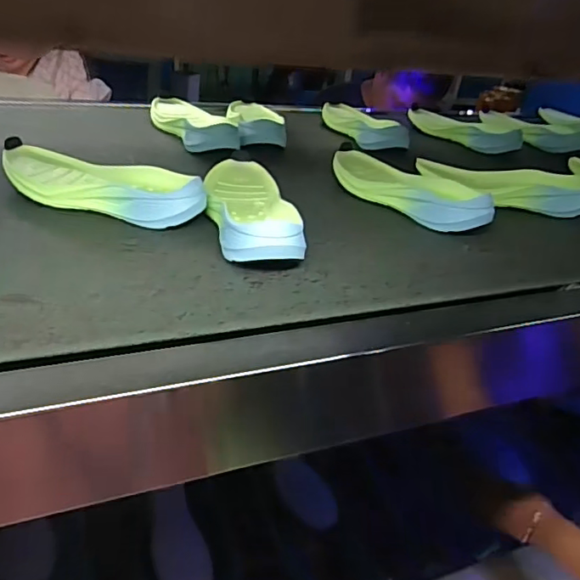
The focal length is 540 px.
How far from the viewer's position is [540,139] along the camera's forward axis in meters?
1.121

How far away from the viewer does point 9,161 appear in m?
0.605

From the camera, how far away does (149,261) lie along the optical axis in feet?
1.661

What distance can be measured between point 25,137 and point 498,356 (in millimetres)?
827

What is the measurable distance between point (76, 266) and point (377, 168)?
0.444 metres

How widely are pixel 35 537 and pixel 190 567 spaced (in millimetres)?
200

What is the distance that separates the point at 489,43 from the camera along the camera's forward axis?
0.630ft

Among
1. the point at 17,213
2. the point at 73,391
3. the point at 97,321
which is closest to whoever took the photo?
the point at 73,391

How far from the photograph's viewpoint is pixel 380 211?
2.279 ft

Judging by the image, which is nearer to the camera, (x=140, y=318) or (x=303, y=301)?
(x=140, y=318)

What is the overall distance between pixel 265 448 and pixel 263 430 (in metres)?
0.026

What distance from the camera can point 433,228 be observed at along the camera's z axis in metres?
0.664

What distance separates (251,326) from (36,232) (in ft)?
0.832

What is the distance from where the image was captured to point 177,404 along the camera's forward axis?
78.2cm

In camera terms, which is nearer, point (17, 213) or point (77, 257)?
point (77, 257)

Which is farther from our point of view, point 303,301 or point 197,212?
point 197,212

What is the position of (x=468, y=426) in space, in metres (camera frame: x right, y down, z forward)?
(0.265, 0.204, 0.829)

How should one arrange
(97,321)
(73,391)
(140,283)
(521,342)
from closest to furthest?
1. (73,391)
2. (97,321)
3. (140,283)
4. (521,342)

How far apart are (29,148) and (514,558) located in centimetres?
84.2

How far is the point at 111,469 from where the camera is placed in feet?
2.425

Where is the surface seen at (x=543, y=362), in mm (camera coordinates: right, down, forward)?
(439, 125, 968)

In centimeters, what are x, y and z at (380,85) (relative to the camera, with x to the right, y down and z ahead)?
(26.5, -60.2, 159.8)

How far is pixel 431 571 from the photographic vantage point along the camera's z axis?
0.802 meters
